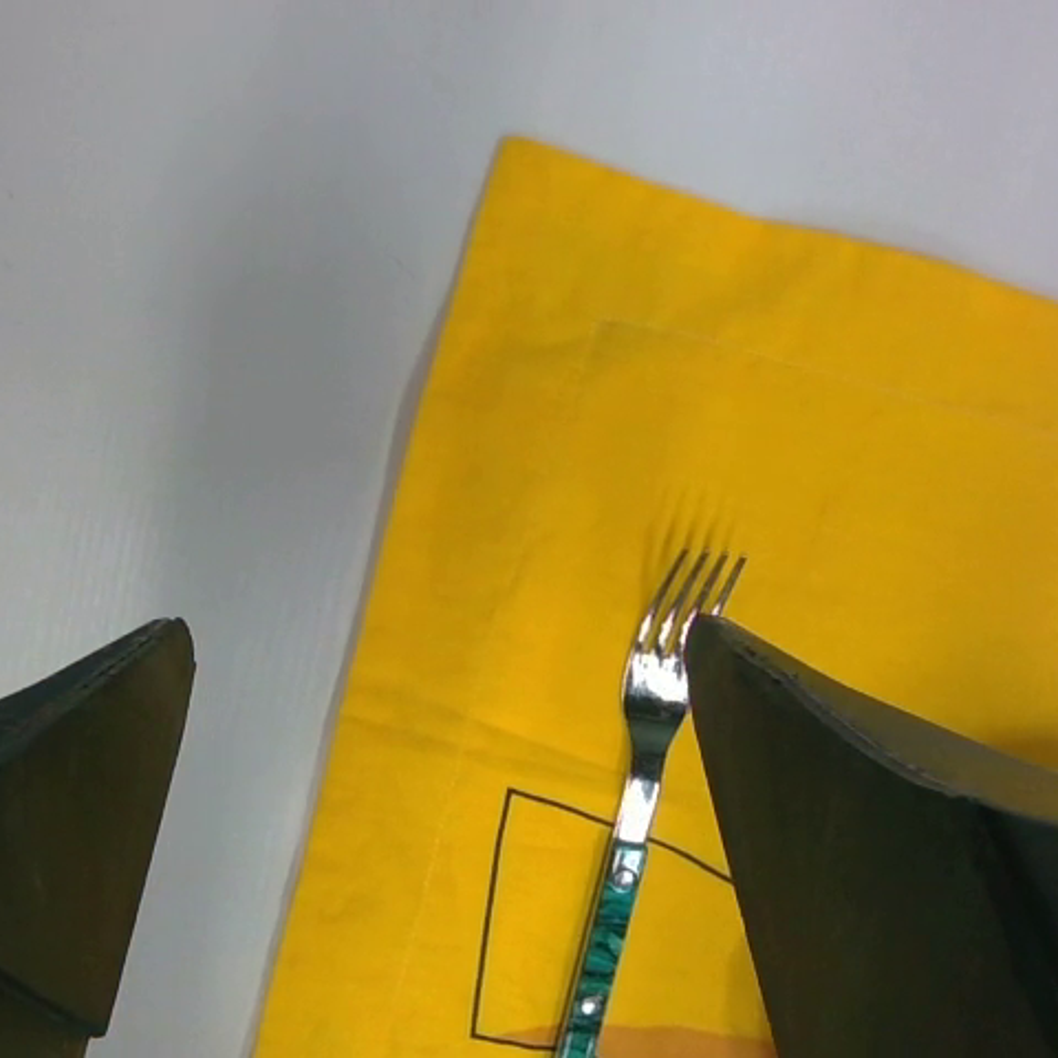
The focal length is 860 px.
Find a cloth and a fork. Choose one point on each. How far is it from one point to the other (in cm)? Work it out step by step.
Cloth: pixel (671, 373), depth ≈ 26.7 cm
Fork: pixel (655, 682), depth ≈ 27.9 cm
Offset in the image plane ≈ 9.8 cm
Depth offset = 27.9 − 26.7 = 1.2 cm
Total distance = √(offset in the image plane² + depth offset²) = √(9.8² + 1.2²) = 9.9 cm
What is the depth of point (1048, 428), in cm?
27.8
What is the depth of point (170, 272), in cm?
25.6
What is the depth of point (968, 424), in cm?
27.6
